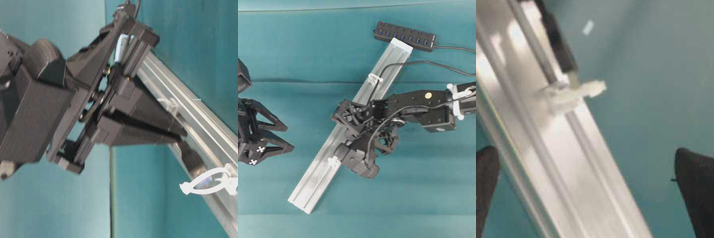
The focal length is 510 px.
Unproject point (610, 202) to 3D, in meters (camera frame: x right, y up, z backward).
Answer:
(0.010, -0.054, -0.329)

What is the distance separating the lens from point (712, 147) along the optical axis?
1.386 feet

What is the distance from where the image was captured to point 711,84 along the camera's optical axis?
43.5 cm

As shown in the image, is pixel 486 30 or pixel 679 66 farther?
pixel 679 66

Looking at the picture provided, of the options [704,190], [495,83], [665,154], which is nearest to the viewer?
[704,190]

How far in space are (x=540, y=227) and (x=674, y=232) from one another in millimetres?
119

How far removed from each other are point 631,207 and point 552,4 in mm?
152

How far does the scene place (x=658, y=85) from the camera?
40.2 cm

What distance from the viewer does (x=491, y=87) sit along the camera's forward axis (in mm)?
295

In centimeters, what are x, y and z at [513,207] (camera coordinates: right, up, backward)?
(-5.1, -5.5, -31.7)

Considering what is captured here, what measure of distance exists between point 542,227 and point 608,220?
4.3cm

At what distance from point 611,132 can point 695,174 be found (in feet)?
0.747

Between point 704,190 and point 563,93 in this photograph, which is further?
point 563,93

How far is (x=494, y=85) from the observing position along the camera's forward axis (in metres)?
0.297

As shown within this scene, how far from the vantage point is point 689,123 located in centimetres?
41.3

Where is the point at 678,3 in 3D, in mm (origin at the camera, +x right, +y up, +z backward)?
(70, 97, -429)

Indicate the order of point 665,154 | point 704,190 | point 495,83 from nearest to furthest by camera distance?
point 704,190 < point 495,83 < point 665,154

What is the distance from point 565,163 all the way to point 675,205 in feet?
0.383

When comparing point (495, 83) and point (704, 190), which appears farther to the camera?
point (495, 83)

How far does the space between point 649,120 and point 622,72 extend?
4.3 cm

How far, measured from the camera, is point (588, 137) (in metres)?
0.327

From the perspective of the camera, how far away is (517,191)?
315 mm

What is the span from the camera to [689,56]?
1.399 ft
